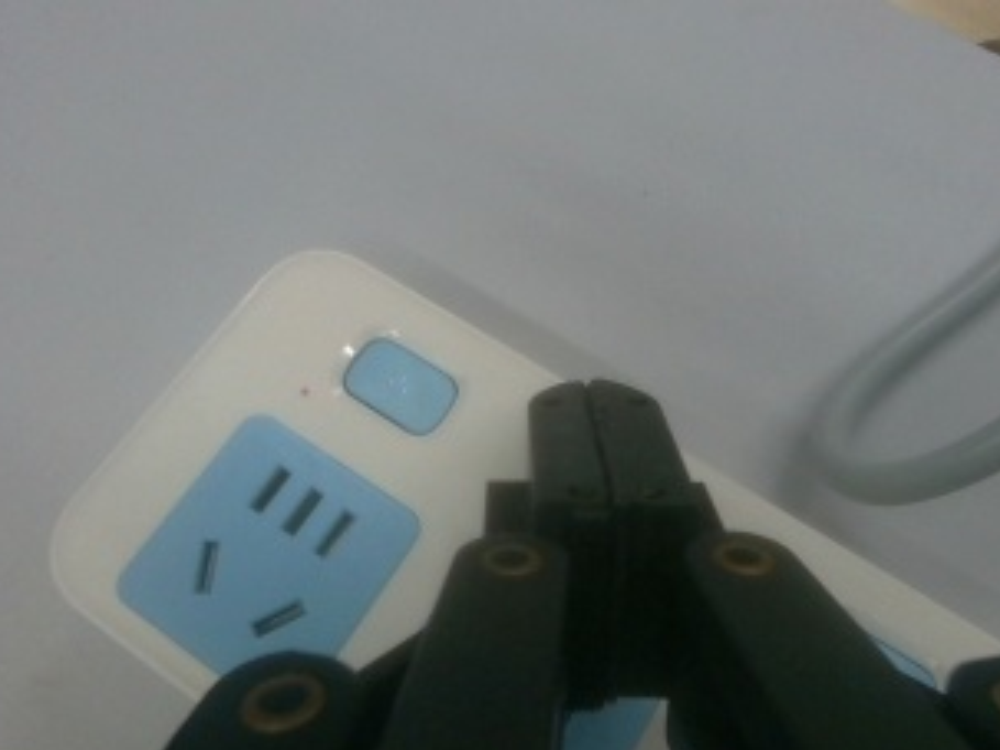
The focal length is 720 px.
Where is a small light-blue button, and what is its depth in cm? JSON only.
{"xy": [400, 384], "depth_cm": 11.8}
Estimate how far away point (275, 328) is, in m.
0.121
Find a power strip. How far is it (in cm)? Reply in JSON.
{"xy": [156, 477], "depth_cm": 11.2}
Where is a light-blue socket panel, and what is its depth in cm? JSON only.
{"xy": [268, 546], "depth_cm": 10.8}
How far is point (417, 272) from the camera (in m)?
0.158
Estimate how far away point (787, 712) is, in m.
0.052
